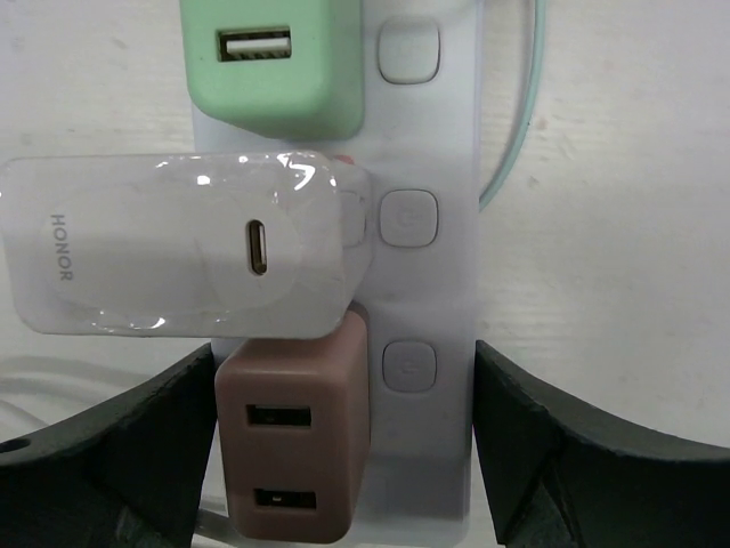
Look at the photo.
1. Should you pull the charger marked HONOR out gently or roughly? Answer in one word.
Gently
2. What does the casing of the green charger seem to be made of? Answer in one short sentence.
It seems to be made of plastic.
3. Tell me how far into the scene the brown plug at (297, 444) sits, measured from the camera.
About 3.5 in.
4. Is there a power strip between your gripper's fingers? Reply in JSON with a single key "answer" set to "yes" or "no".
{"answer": "yes"}
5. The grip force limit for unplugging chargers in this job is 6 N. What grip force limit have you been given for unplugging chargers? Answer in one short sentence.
The grip force limit is 6 N.
